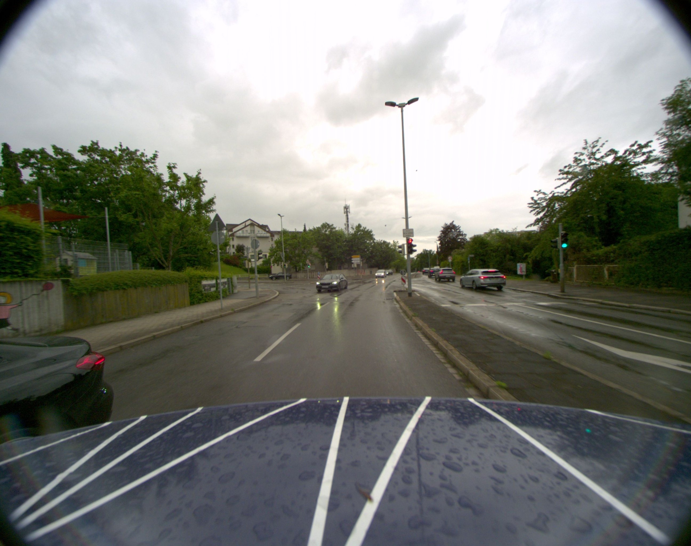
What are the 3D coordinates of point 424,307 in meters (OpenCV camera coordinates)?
(3.17, 1.29, 9.93)

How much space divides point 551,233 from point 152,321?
27954 mm

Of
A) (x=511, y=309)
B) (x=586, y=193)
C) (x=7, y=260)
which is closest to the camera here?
(x=7, y=260)

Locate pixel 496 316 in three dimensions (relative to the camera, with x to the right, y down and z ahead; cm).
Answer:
(524, 142, 847)

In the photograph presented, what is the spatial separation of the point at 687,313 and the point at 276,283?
35.6m

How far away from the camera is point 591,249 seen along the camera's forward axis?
14884mm

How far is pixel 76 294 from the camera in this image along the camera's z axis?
23.4 feet

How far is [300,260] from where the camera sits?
2175 inches

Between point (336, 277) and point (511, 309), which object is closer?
point (511, 309)

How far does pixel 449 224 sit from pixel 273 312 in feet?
258

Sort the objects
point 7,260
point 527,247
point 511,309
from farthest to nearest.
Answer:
point 527,247 > point 511,309 > point 7,260

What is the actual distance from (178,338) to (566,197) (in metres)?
29.0

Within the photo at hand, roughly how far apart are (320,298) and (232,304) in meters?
5.12

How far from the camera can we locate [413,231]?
503 inches

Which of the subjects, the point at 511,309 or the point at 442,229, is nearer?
the point at 511,309

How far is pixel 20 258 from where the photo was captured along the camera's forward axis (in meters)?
6.67

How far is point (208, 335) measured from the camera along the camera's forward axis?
694 cm

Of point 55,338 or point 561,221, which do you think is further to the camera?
point 561,221

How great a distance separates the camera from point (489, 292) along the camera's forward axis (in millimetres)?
15982

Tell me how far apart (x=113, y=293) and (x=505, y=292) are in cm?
1970

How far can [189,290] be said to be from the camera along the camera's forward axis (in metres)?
12.2

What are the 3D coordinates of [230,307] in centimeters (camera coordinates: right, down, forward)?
(-570, 156, 1191)

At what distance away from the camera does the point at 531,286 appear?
17.4 meters
